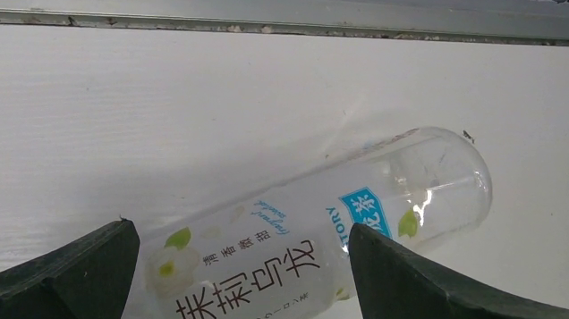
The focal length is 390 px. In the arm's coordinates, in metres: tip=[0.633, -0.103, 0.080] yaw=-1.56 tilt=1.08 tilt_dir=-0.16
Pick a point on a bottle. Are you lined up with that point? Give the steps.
Bottle: at (244, 272)
Where the gripper would land if it went straight down: (238, 229)
Error right in the image ≈ 0.003 m
Error up in the image ≈ -0.016 m
Image right, in the arm's axes = (cos(yaw), sin(yaw)) = (cos(-1.56), sin(-1.56)) = (0.011, -1.000)
Image up, in the arm's axes = (-sin(yaw), cos(yaw)) = (1.000, 0.011)
Move = error right × image right + error up × image up = 0.003 × (0.011, -1.000) + (-0.016) × (1.000, 0.011) = (-0.016, -0.003) m
Target = tip + move = (0.633, -0.103) + (-0.016, -0.003) = (0.617, -0.106) m
Length of the move = √((-0.016)² + (-0.003)²) = 0.016 m
Lined up (within 0.02 m)? 0.016 < 0.02, so yes
